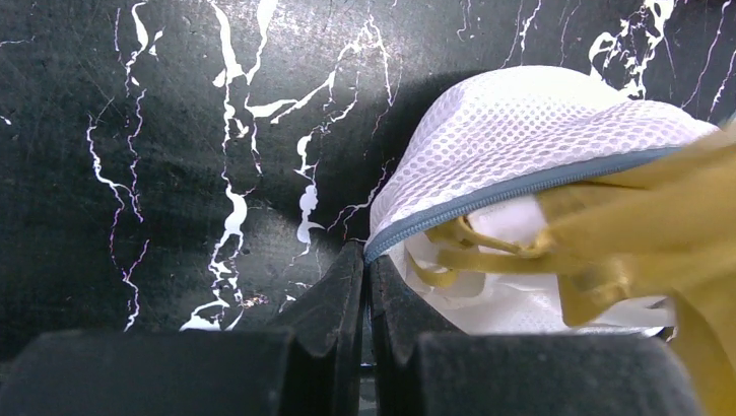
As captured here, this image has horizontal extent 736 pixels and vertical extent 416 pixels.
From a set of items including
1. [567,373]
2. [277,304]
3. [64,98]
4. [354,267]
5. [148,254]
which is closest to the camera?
[567,373]

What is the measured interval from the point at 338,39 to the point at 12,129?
131 millimetres

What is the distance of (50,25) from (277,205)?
0.108m

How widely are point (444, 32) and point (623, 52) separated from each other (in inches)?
5.04

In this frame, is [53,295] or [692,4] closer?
[53,295]

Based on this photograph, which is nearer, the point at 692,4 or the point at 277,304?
the point at 277,304

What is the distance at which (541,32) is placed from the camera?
236 millimetres

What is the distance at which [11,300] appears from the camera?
0.174 meters

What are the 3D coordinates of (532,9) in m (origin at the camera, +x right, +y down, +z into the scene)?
(0.087, -0.106, 0.230)

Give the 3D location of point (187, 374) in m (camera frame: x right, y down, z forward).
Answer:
(-0.013, 0.012, 0.032)

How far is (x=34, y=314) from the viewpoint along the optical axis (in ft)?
0.585

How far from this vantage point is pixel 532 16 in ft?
0.757

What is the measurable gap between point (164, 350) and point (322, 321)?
5.3 centimetres

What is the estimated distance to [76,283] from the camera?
0.595 feet

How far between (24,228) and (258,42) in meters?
0.117

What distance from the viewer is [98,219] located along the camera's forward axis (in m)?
0.178

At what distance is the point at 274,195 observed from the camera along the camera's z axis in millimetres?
203

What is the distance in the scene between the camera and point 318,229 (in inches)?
8.51

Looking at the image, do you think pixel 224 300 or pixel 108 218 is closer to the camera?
pixel 108 218

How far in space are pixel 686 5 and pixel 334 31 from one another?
0.236 m

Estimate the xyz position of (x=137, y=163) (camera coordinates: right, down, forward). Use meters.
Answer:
(-0.094, -0.018, 0.178)

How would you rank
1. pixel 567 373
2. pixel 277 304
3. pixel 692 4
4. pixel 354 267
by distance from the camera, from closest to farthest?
pixel 567 373, pixel 354 267, pixel 277 304, pixel 692 4

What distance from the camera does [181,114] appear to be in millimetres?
179
